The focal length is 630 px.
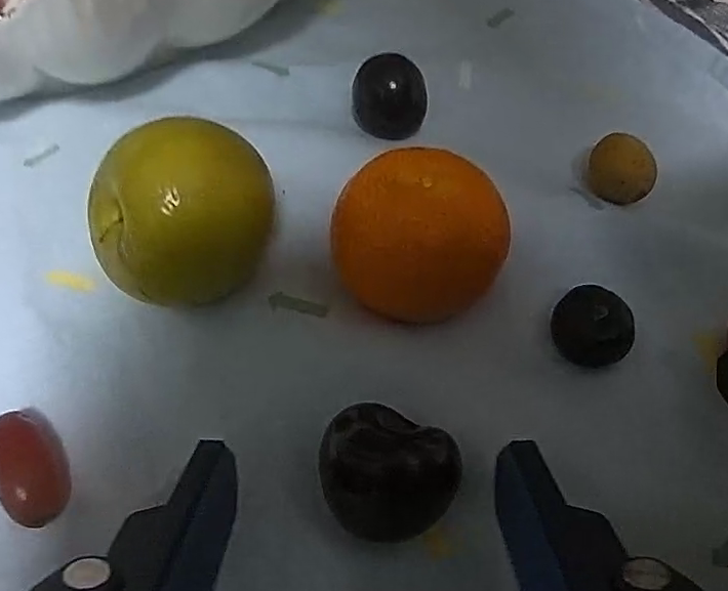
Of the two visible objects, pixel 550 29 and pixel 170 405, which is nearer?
pixel 170 405

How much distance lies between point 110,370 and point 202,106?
10.7 centimetres

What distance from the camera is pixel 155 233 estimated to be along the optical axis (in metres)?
0.14

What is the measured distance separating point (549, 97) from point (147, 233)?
0.15m

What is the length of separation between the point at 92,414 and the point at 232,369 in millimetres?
37

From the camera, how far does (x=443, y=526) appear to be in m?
0.13

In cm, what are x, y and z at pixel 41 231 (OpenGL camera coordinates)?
(-10.0, 2.0, -17.8)

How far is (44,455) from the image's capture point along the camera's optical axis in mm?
129

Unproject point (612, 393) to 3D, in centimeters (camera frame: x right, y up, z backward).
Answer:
(6.3, -2.5, -15.0)

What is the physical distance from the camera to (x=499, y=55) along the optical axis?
0.763ft

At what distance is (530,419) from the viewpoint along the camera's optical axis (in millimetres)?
145

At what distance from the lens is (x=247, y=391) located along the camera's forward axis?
0.15 meters

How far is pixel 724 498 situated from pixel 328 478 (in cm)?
9.6

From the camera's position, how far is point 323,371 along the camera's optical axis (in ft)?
0.50

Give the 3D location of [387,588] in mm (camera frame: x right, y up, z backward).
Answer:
(5, -61, -121)

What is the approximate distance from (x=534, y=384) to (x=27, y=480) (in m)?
0.12

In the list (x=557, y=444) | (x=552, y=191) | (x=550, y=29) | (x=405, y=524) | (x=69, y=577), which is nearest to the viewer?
(x=69, y=577)

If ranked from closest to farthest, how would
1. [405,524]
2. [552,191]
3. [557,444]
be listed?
[405,524]
[557,444]
[552,191]

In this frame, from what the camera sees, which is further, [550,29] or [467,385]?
[550,29]

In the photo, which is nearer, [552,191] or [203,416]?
[203,416]

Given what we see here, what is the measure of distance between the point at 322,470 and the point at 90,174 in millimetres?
131

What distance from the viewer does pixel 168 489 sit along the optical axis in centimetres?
13.3

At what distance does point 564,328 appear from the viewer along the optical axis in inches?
6.06
